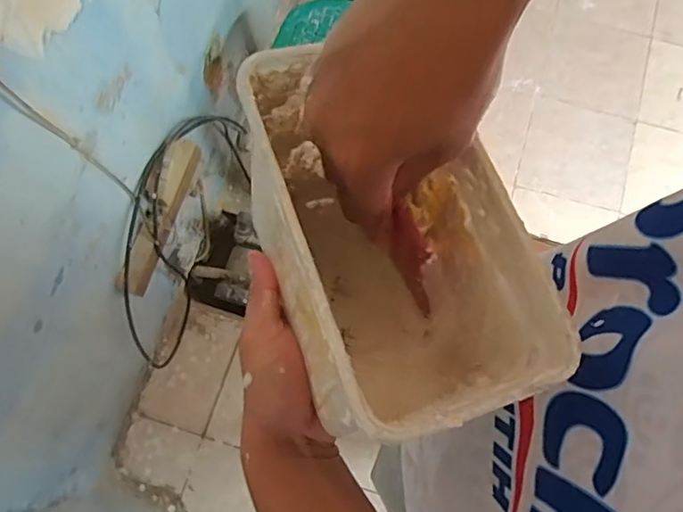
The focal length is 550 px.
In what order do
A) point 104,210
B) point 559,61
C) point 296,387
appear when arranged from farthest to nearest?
point 559,61 → point 104,210 → point 296,387

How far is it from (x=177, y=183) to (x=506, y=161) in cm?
104.5

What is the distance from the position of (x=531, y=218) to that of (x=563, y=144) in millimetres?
240

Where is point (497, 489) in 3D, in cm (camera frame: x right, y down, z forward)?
(9.5, 14.2, 33.3)

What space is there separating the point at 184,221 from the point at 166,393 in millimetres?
448

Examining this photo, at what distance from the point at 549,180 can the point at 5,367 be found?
1.452 metres

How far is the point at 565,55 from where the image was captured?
1.636 meters

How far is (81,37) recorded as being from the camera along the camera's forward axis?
817 millimetres

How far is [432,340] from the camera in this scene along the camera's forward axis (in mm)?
337

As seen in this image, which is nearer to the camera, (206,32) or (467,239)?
(467,239)

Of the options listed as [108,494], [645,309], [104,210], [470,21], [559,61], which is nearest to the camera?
[470,21]

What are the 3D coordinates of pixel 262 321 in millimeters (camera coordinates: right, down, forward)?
(-49, 41, 341)

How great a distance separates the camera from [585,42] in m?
1.642

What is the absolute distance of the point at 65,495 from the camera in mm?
1142

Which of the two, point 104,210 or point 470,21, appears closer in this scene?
point 470,21

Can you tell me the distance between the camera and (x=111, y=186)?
40.06 inches

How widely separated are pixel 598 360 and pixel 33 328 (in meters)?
0.890

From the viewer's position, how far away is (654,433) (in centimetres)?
23.6

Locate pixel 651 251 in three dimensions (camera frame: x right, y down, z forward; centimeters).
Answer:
(15.0, -0.2, 26.4)

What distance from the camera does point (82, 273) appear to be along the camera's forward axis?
1.003 metres

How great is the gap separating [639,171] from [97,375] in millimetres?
1555

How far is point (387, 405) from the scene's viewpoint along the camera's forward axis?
1.110 feet

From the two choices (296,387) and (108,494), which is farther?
(108,494)
